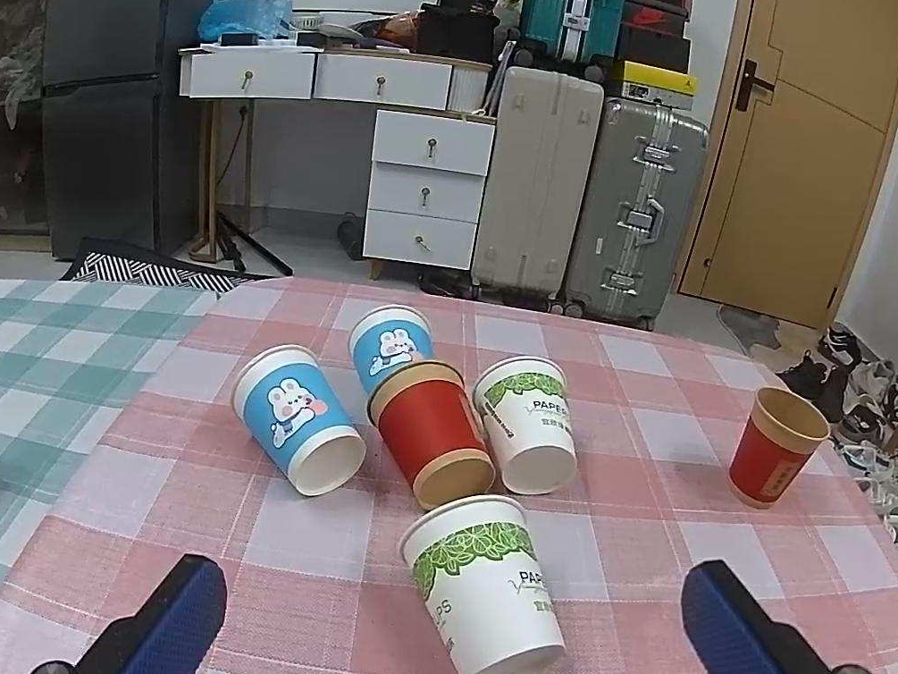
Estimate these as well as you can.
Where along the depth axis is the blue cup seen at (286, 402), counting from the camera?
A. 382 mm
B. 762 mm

A

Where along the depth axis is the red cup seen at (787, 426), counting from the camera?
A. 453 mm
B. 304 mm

A

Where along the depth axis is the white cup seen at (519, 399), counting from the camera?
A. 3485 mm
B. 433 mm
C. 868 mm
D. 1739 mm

B

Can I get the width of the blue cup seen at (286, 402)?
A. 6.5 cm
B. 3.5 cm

A

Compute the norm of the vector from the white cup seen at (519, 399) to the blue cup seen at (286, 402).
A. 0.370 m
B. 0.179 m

B

